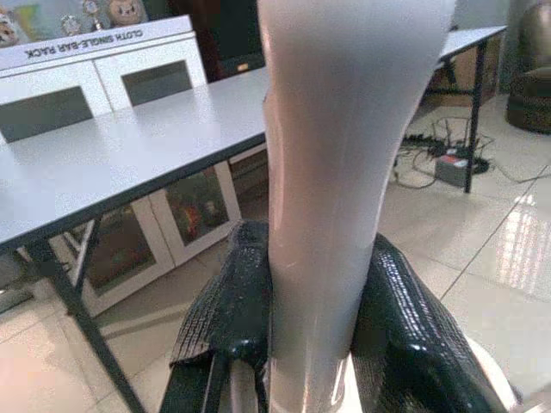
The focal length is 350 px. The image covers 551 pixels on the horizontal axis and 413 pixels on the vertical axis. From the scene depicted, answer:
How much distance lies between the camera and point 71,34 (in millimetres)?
1056

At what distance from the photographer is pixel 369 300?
0.07 meters

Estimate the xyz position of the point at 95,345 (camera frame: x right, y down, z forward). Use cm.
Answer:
(-30.8, 23.3, 58.6)

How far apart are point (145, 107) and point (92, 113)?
0.14 m

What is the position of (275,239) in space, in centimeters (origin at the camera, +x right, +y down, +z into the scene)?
(-0.1, 0.6, 6.6)

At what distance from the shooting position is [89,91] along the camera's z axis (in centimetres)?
92.3

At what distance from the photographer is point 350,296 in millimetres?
69

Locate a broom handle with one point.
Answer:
(343, 155)

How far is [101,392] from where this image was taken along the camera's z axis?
2.931 feet

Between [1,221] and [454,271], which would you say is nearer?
[1,221]

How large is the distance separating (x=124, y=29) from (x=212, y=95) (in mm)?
300

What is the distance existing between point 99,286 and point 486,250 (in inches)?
47.30

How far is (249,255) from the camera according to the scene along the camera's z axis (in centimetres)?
7.3

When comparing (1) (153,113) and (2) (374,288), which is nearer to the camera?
(2) (374,288)

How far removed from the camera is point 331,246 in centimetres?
6.1

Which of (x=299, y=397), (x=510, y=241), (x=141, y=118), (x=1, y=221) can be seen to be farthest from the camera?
(x=510, y=241)

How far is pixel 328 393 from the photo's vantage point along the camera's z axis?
0.09 metres

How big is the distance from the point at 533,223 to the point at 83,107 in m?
1.43
